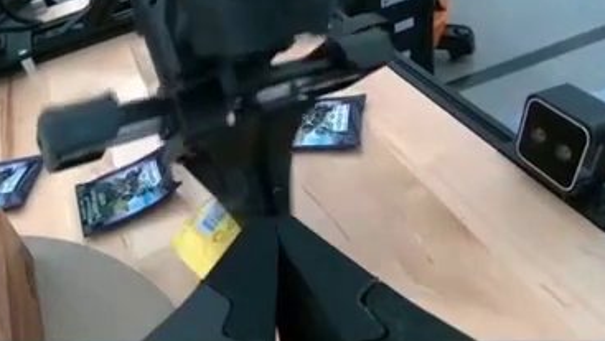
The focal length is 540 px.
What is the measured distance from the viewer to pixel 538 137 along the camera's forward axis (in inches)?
12.78

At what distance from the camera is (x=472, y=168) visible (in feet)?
1.172

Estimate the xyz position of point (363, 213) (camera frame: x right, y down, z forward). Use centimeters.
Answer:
(3.6, 2.6, 33.8)

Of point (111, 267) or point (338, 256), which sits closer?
point (338, 256)

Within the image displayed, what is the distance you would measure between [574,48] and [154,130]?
81.30 inches

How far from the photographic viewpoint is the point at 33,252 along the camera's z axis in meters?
0.342

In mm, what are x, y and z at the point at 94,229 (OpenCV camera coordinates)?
(-141, 41, 349)

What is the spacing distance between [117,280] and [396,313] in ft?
0.926

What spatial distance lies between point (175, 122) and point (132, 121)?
0.063ft

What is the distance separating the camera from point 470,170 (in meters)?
0.357

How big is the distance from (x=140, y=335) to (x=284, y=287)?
230mm

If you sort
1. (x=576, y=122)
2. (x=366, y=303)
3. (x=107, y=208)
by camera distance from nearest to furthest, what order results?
(x=366, y=303) → (x=576, y=122) → (x=107, y=208)

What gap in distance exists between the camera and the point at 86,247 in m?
0.341

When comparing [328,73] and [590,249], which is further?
[590,249]

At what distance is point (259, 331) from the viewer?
6.2 centimetres

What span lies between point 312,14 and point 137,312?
19.4cm

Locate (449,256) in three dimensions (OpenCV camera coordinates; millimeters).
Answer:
(78, 47, 307)

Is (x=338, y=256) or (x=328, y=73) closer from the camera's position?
(x=338, y=256)

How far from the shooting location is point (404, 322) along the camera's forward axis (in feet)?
0.217

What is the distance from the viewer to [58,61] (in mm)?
566

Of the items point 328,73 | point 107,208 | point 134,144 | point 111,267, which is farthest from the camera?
point 134,144

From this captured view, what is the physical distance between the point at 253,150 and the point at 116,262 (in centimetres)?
14.1

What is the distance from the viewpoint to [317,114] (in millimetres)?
416
